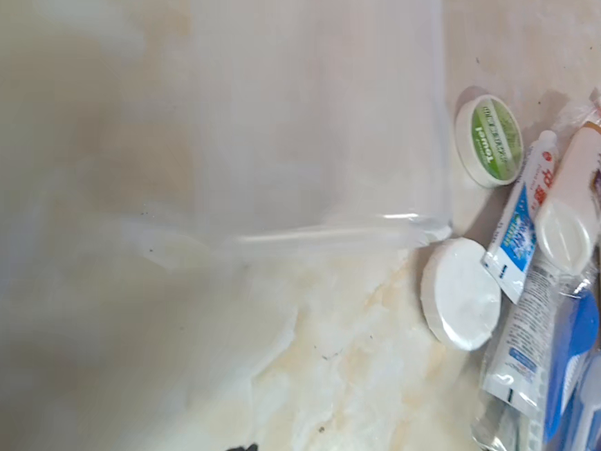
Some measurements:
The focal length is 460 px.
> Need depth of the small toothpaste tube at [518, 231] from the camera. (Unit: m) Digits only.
0.214
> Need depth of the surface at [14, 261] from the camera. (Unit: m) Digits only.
0.133
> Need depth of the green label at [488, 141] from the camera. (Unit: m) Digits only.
0.231
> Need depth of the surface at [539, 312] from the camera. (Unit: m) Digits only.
0.211
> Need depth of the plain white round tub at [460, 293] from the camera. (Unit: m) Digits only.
0.195
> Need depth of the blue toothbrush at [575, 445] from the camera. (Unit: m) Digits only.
0.220
